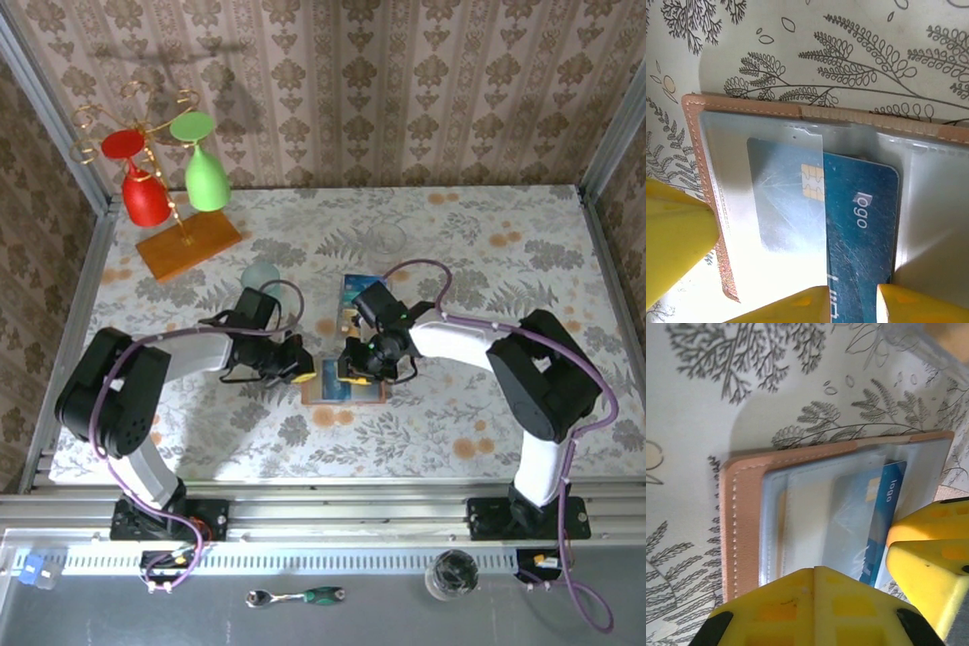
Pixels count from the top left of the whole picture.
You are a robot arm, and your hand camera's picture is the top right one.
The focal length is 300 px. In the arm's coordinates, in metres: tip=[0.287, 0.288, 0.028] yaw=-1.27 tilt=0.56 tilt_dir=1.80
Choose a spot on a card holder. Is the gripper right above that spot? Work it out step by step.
Card holder: pixel (701, 162)
Going straight down, the gripper lands at: (861, 289)
Error right in the picture ≈ -0.081 m
Error up in the picture ≈ 0.029 m
Picture right, in the arm's axes = (cos(yaw), sin(yaw)) = (cos(-1.27), sin(-1.27)) = (0.296, -0.955)
Picture up, in the arm's axes = (-sin(yaw), cos(yaw)) = (0.955, 0.296)
Move = error right × picture right + error up × picture up = -0.081 × (0.296, -0.955) + 0.029 × (0.955, 0.296) = (0.004, 0.086) m
Target = tip + move = (0.287, 0.288) + (0.004, 0.086) = (0.291, 0.374) m
Length of the move = √(0.004² + 0.086²) = 0.086 m
Lined up (within 0.02 m)? 0.086 ≥ 0.02, so no
